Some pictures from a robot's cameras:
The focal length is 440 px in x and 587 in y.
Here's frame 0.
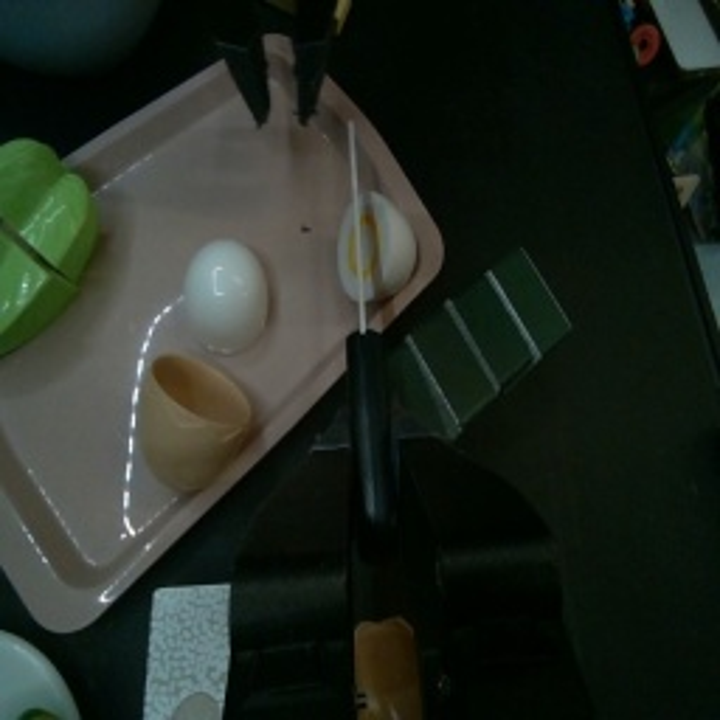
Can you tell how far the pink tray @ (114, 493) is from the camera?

19.4 centimetres

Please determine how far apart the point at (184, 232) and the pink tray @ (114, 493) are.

10.5 centimetres

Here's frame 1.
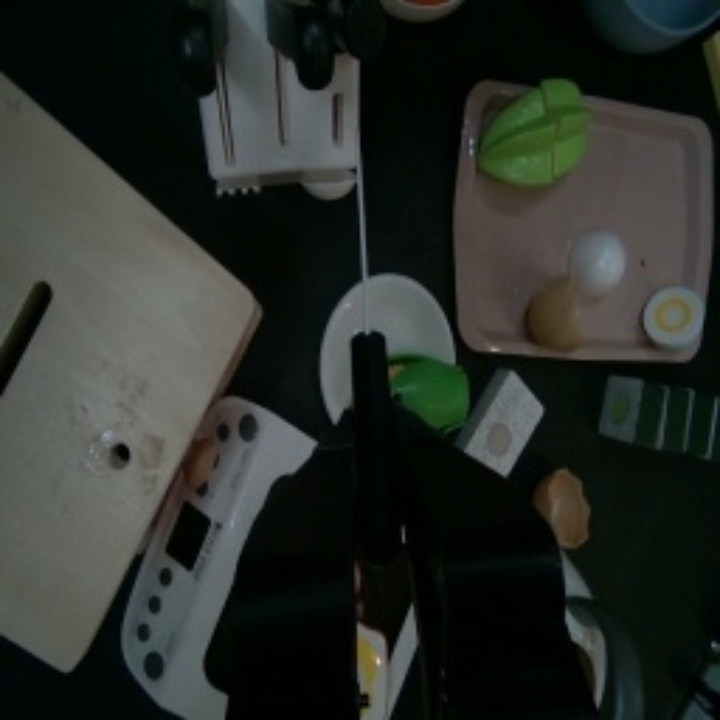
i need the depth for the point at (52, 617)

19.1 centimetres

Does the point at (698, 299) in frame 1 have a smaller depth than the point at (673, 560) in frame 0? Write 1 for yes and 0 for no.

0

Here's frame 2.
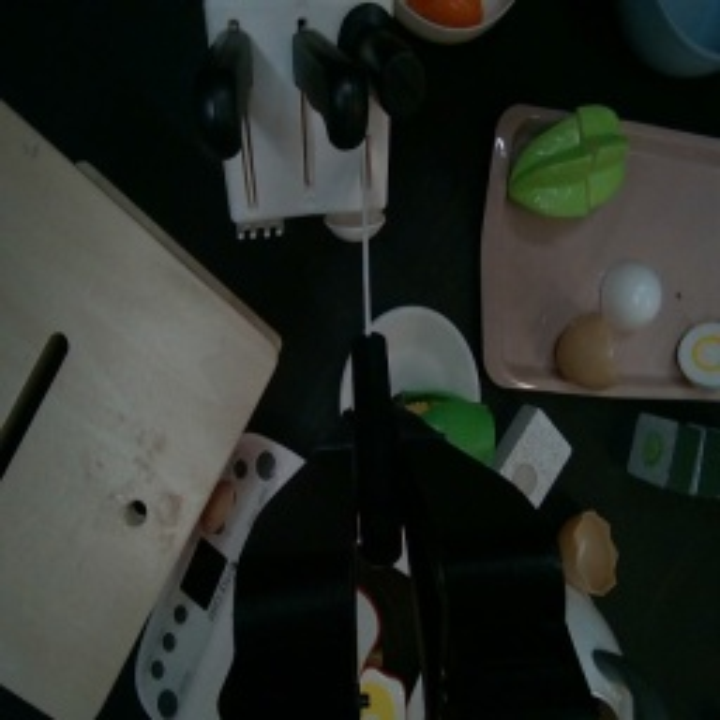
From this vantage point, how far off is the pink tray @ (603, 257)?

33.7 centimetres

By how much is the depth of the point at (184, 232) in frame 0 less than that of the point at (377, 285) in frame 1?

8.6 centimetres

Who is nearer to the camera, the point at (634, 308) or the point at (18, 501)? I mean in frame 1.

the point at (18, 501)

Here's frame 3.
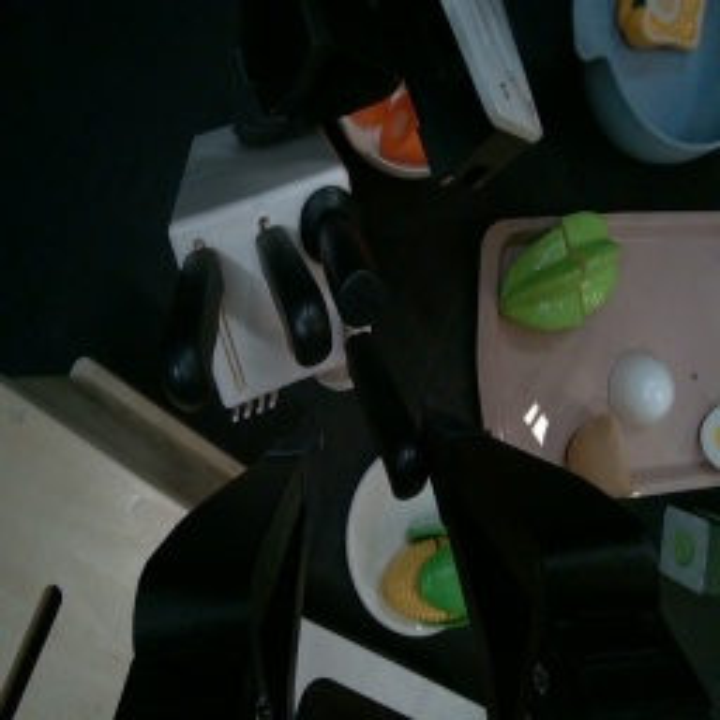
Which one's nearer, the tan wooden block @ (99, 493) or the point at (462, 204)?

the tan wooden block @ (99, 493)

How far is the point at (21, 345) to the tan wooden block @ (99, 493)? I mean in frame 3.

16.7 centimetres

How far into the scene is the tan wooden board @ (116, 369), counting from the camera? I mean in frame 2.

18.1 centimetres

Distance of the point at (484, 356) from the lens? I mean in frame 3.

31.3 centimetres

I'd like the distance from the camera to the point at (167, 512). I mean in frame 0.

19.3 centimetres

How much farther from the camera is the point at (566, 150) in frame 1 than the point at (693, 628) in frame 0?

10.2 centimetres

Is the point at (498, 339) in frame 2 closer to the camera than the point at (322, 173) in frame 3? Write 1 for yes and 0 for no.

0

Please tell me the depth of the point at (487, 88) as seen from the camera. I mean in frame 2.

31.7 centimetres

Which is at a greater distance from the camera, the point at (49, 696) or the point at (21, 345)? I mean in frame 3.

the point at (21, 345)

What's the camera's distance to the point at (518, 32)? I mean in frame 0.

31.1 centimetres

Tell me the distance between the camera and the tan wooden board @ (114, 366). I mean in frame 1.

19.0 centimetres

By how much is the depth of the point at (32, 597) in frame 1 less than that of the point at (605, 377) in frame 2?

11.5 centimetres

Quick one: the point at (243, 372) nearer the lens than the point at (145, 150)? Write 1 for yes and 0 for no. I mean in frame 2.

1

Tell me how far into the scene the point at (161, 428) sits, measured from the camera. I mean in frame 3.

27.9 centimetres

